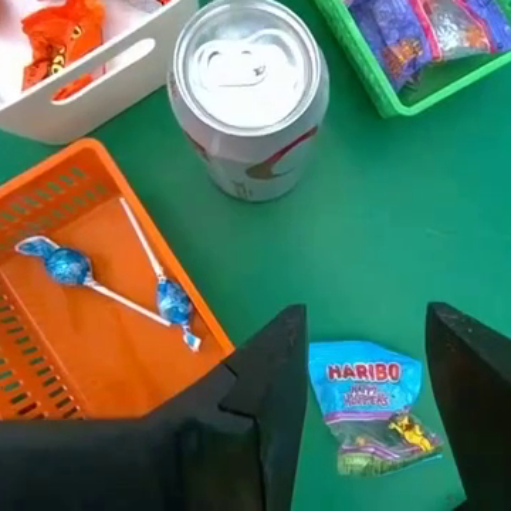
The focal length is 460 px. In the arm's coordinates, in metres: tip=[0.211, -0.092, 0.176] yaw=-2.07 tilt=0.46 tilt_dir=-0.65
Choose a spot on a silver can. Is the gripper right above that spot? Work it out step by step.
Silver can: at (250, 85)
Where the gripper would land: (314, 308)
Error right in the image: about -0.033 m
Error up in the image: about 0.086 m
Image right, in the arm's axes = (cos(yaw), sin(yaw)) = (cos(-2.07), sin(-2.07)) = (-0.479, -0.878)
Image up, in the arm's axes = (-sin(yaw), cos(yaw)) = (0.878, -0.479)
Move = error right * image right + error up * image up = -0.033 * (-0.479, -0.878) + 0.086 * (0.878, -0.479) = (0.091, -0.012) m
Goal = tip + move = (0.211, -0.092) + (0.091, -0.012) = (0.302, -0.104) m
Distance to move = sqrt(0.091^2 + (-0.012)^2) = 0.092 m
Lined up (within 0.02 m)? 0.092 >= 0.02, so no
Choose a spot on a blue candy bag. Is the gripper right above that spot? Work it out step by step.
Blue candy bag: at (366, 378)
Where the gripper would land: (314, 308)
Error right in the image: about 0.032 m
Error up in the image: about -0.042 m
Image right, in the arm's axes = (cos(yaw), sin(yaw)) = (cos(-2.07), sin(-2.07)) = (-0.479, -0.878)
Image up, in the arm's axes = (-sin(yaw), cos(yaw)) = (0.878, -0.479)
Move = error right * image right + error up * image up = 0.032 * (-0.479, -0.878) + (-0.042) * (0.878, -0.479) = (-0.052, -0.008) m
Goal = tip + move = (0.211, -0.092) + (-0.052, -0.008) = (0.159, -0.100) m
Distance to move = sqrt((-0.052)^2 + (-0.008)^2) = 0.053 m
Lined up (within 0.02 m)? 0.053 >= 0.02, so no
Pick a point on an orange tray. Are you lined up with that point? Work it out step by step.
Orange tray: at (57, 355)
Where the gripper would land: (314, 308)
Error right in the image: about -0.153 m
Error up in the image: about -0.029 m
Image right, in the arm's axes = (cos(yaw), sin(yaw)) = (cos(-2.07), sin(-2.07)) = (-0.479, -0.878)
Image up, in the arm's axes = (-sin(yaw), cos(yaw)) = (0.878, -0.479)
Move = error right * image right + error up * image up = -0.153 * (-0.479, -0.878) + (-0.029) * (0.878, -0.479) = (0.048, 0.148) m
Goal = tip + move = (0.211, -0.092) + (0.048, 0.148) = (0.259, 0.056) m
Distance to move = sqrt(0.048^2 + 0.148^2) = 0.156 m
Lined up (within 0.02 m)? 0.156 >= 0.02, so no
